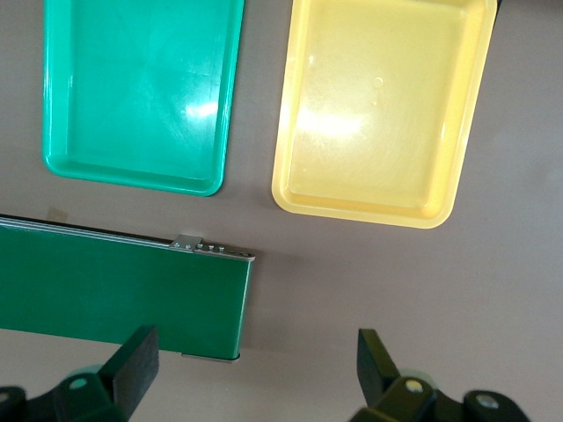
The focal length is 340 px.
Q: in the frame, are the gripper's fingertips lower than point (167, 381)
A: no
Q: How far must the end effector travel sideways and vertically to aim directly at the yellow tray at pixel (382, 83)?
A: 15cm to the right, then 21cm up
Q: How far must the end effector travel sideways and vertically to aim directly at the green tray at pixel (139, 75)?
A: 19cm to the left, then 22cm up
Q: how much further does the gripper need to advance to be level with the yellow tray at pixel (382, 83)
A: 34cm
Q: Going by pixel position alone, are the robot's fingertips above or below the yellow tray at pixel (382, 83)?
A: below
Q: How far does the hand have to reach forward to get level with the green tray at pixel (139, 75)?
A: 34cm
